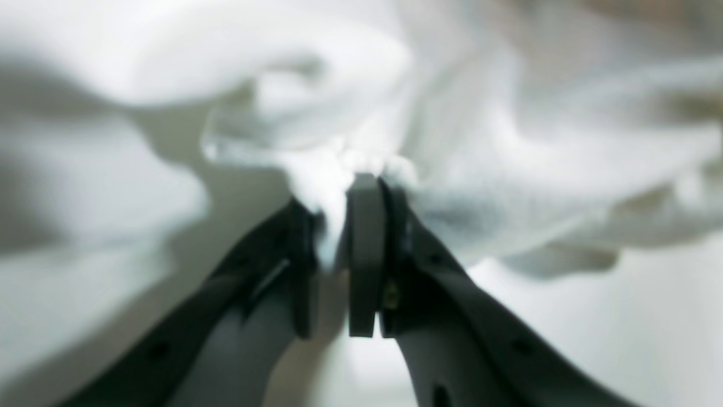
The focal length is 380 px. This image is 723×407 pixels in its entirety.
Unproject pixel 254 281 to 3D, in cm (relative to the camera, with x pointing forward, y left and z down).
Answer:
(7.6, 2.2, 1.6)

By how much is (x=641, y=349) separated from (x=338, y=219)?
154 millimetres

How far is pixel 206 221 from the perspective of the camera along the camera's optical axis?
0.13 meters

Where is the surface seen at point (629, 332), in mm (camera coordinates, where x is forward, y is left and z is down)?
(166, -116, 56)

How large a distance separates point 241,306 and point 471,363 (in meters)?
0.04

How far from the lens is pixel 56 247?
119 millimetres

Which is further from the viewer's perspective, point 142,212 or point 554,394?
point 142,212

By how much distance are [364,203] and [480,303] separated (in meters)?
0.04

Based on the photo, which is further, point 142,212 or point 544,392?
point 142,212

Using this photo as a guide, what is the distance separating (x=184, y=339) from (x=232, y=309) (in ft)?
0.03

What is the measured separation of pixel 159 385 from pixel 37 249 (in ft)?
0.34

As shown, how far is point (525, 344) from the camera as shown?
0.06m

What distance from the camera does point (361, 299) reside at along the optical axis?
0.315ft

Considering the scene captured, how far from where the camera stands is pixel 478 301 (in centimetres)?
7.1

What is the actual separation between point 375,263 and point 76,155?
0.11 meters

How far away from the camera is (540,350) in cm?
6.1

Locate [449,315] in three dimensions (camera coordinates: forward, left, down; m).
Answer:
(0.071, -0.016, 0.021)

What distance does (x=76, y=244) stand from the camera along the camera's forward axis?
121mm

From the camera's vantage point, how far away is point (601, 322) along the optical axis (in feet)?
0.54

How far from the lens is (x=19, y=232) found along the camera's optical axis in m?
0.12
